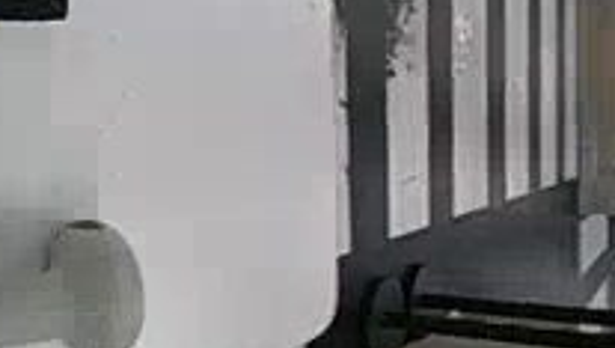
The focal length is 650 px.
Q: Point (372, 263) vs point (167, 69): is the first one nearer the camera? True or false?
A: False
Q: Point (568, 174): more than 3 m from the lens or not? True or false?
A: True
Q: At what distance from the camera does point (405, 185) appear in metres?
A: 2.63
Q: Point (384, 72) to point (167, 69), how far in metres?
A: 2.10
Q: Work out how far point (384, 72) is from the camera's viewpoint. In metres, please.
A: 2.46
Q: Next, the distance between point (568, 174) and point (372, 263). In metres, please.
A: 3.83
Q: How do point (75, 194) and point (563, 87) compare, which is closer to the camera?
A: point (75, 194)
